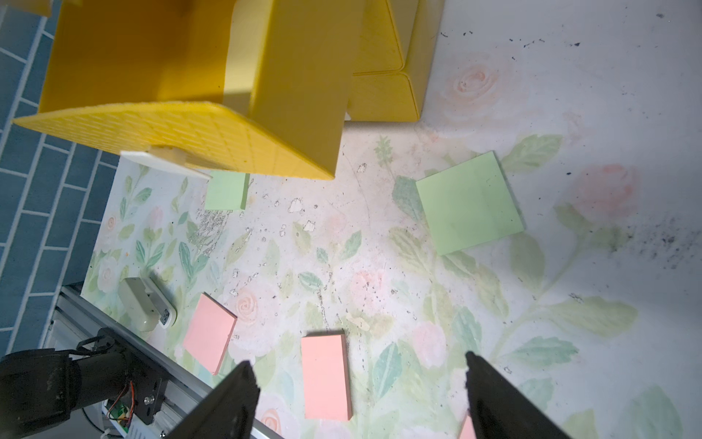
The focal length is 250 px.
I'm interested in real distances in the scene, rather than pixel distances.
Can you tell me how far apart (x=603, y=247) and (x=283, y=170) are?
0.825 feet

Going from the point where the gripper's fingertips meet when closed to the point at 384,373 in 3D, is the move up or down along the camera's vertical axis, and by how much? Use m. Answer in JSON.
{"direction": "down", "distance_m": 0.087}

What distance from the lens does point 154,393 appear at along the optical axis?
36.1 centimetres

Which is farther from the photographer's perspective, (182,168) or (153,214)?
(153,214)

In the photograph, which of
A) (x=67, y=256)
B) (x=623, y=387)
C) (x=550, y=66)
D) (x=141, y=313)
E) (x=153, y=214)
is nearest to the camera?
(x=623, y=387)

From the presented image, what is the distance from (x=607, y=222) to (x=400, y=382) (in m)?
0.220

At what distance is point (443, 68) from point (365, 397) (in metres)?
0.340

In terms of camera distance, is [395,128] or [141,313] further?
[141,313]

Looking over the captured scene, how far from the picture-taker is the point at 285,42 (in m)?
0.091

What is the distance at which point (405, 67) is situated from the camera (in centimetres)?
20.3

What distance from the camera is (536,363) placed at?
0.204m

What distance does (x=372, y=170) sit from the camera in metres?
0.290

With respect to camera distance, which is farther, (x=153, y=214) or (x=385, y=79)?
(x=153, y=214)

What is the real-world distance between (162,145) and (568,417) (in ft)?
1.061

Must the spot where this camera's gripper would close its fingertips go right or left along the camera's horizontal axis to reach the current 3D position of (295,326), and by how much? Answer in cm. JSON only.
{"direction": "left", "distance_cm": 7.2}

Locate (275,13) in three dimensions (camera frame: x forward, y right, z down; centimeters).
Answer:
(8.6, -2.7, -7.0)

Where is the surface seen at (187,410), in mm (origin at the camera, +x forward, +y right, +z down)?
(344, -235, 237)

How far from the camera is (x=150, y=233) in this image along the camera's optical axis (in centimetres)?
44.4

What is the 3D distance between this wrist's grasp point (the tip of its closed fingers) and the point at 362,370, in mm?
185

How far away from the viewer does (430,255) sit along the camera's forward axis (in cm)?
24.9

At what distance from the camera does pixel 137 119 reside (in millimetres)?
95

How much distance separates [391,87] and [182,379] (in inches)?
17.78

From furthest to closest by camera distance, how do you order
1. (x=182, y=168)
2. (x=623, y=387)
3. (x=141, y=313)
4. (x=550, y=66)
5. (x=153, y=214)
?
(x=153, y=214), (x=141, y=313), (x=550, y=66), (x=623, y=387), (x=182, y=168)

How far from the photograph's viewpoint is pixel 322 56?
112 mm

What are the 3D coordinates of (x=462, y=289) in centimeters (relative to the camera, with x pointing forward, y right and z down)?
(23.4, 10.2, 5.4)

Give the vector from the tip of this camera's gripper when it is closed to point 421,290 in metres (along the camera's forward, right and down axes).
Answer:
(0.153, 0.066, 0.008)

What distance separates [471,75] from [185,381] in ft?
1.709
